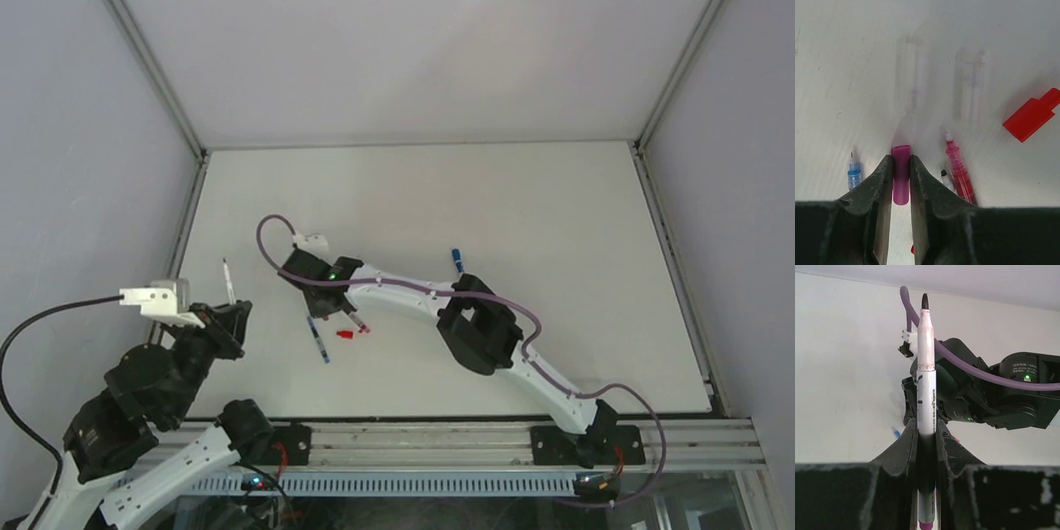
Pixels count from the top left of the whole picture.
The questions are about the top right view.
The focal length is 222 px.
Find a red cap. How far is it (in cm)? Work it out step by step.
Location: (1034, 114)
Edge pixels: (1026, 102), (1045, 122)
Size in pixels = √((1045 - 1026)² + (122 - 102)²) = 28 px
True size ≈ 1.5 cm
Depth = focal length · true size / size in pixels = 222 · 1.5 / 28 = 11.9 cm
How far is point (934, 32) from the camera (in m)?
0.127
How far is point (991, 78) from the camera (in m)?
0.130
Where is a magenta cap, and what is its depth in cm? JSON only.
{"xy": [902, 181], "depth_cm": 14.9}
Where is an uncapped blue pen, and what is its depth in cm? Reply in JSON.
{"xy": [854, 174], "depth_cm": 15.3}
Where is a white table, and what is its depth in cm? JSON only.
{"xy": [806, 64], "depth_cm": 14.2}
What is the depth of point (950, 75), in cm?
13.3
